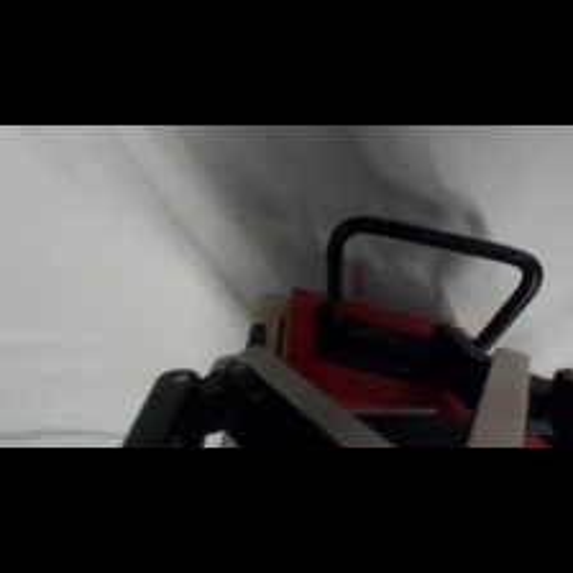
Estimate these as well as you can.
Of the two, the point at (x=182, y=147) and the point at (x=21, y=267), which one is farther back? -> point at (x=21, y=267)
The point at (x=272, y=254) or the point at (x=29, y=308), farther from camera? -> point at (x=29, y=308)
depth from camera for the handle at (x=436, y=287)
I need it in m. Digits only. -> 0.208
Which is closer to the camera if you compare the point at (x=384, y=359) and the point at (x=251, y=303)? -> point at (x=384, y=359)
I need to know: is the point at (x=456, y=264) over 0.3 m from the camera? Yes or no? -> No.
